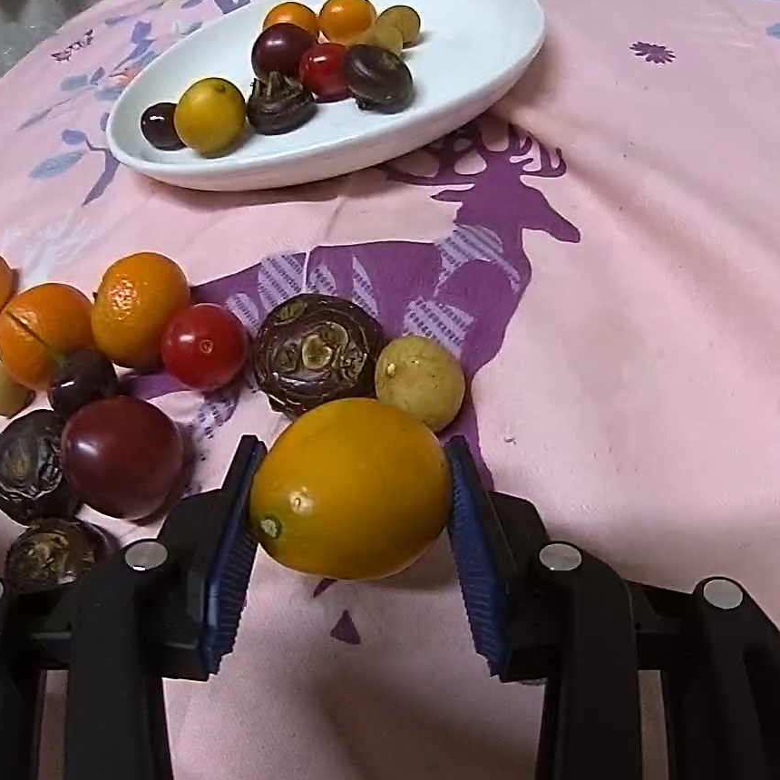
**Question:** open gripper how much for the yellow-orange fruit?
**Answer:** approximately 1.5 inches

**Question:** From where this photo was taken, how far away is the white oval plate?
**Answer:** approximately 8.3 inches

